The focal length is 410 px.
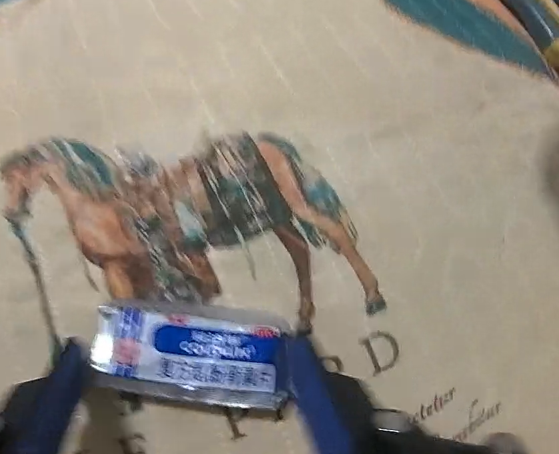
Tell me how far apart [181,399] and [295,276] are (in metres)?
0.05

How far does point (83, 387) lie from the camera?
0.09m

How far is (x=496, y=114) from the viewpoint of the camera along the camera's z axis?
0.17 meters

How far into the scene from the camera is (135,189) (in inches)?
5.40

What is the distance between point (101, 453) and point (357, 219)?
11.5cm

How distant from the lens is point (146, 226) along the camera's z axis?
13.3 cm

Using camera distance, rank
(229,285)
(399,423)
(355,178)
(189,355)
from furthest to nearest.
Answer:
(355,178)
(229,285)
(189,355)
(399,423)

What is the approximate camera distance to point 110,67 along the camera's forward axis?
15.4 centimetres

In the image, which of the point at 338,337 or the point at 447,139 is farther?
the point at 447,139

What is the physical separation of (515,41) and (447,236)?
5.71 inches

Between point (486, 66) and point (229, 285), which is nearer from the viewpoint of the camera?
point (229, 285)

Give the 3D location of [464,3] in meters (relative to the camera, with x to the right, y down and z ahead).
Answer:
(0.119, -0.132, 0.204)

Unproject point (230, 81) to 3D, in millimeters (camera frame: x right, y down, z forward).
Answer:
(-18, -59, 160)

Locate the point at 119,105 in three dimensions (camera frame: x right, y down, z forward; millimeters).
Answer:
(-61, -49, 148)

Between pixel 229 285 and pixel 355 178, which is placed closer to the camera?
pixel 229 285

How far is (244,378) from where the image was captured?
4.34 inches

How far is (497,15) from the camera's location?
205 mm

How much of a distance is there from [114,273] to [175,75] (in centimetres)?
8.5

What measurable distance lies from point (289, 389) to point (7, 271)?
10.1cm

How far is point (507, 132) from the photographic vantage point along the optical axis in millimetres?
170

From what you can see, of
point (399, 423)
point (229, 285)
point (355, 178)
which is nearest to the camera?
point (399, 423)

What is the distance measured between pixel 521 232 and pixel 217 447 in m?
0.14

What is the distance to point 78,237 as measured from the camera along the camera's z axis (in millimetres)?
127
